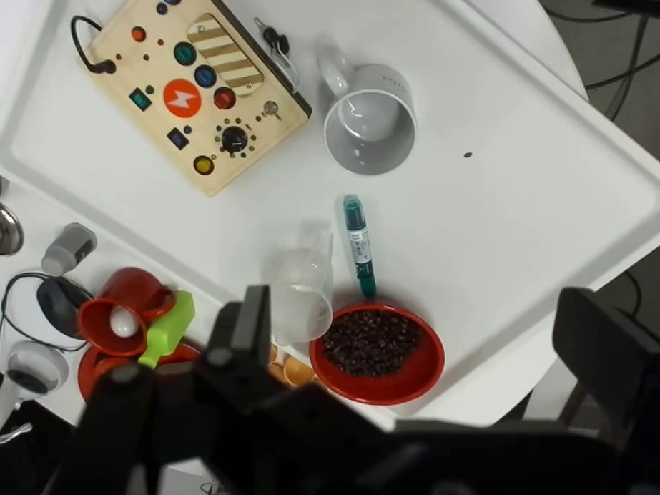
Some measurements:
Depth-wise, which is further back, the point at (x=53, y=339) or the green marker? If it isn't there, say "N/A". Answer: point at (x=53, y=339)
Please give distance of the point at (x=176, y=440) from the point at (x=277, y=282). Give it in cm. Answer: 52.8
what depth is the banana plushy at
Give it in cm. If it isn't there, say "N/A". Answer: N/A
What's the depth to the tray @ (x=611, y=141) in cm? If it isn't there, say "N/A". Answer: 52.8
